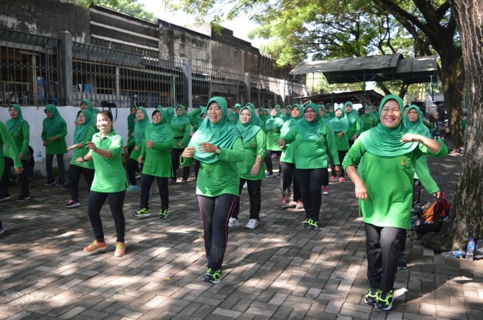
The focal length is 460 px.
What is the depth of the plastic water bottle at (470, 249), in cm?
501.2
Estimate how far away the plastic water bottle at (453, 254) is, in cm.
511.7
